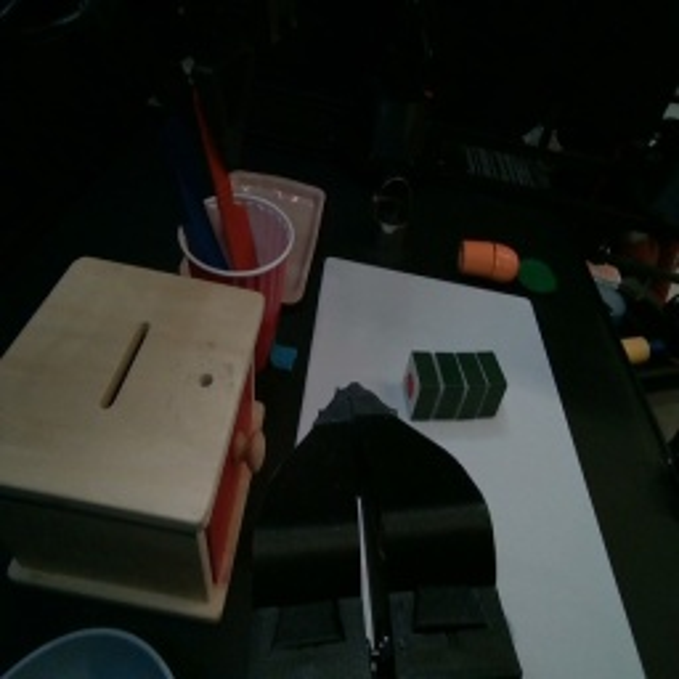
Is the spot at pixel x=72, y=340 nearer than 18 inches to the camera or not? Yes.
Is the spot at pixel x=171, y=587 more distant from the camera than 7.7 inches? Yes.
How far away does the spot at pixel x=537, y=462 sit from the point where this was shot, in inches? Roughly 16.4 inches.
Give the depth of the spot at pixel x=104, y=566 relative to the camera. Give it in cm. Roughly 28.0 centimeters.
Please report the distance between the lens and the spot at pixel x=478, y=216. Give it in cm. Roughly 69.9 centimeters.
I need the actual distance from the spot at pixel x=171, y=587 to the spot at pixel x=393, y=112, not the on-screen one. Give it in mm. Roughly 648 millimeters.
